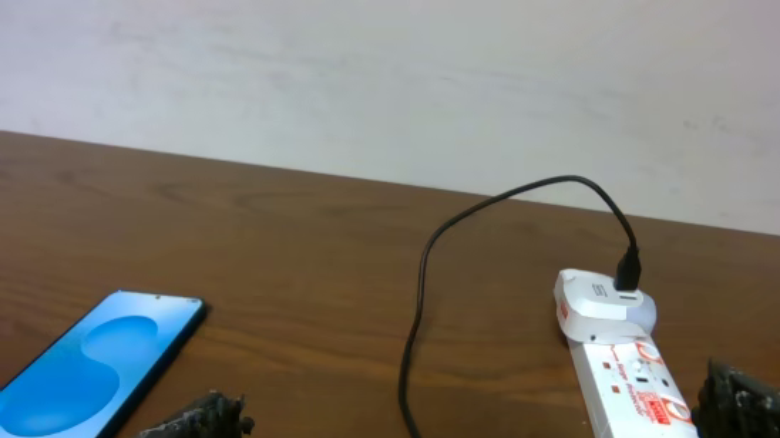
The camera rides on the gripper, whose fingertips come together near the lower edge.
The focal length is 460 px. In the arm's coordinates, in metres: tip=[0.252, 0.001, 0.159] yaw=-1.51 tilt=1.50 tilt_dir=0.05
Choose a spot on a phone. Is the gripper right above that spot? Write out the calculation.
Phone: pixel (71, 398)
Spot straight below the gripper: below the image
Error right in the image ≈ -0.204 m
Error up in the image ≈ 0.130 m
Image right, in the arm's axes = (cos(yaw), sin(yaw)) = (cos(-1.51), sin(-1.51)) = (0.061, -0.998)
Image up, in the arm's axes = (-sin(yaw), cos(yaw)) = (0.998, 0.061)
Move = error right * image right + error up * image up = -0.204 * (0.061, -0.998) + 0.130 * (0.998, 0.061) = (0.117, 0.212) m
Target = tip + move = (0.252, 0.001) + (0.117, 0.212) = (0.369, 0.213) m
Distance to move = sqrt(0.117^2 + 0.212^2) = 0.242 m
Lined up (within 0.02 m)? 0.242 >= 0.02, so no
